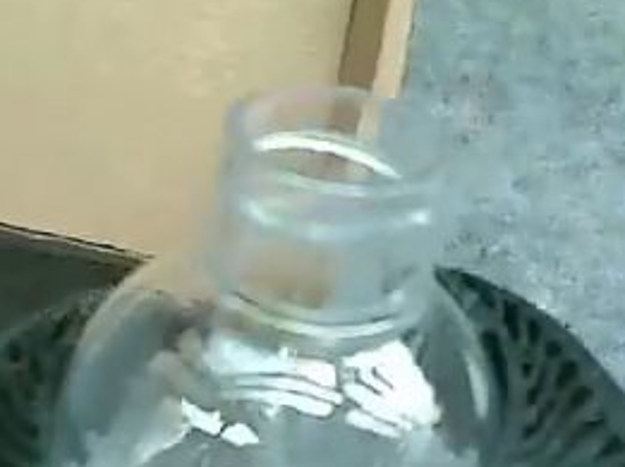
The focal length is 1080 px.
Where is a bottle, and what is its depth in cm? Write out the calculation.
Location: (197, 458)
Endpoints: (68, 380), (489, 380)
Size in the image = 489 - 68 = 421 px
Real size ≈ 4.0 cm
Distance = focal length * real size / size in the image = 1080 * 4.0 / 421 = 10.3 cm
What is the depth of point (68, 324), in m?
0.110
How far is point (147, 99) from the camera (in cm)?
24.8
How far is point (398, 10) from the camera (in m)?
0.219
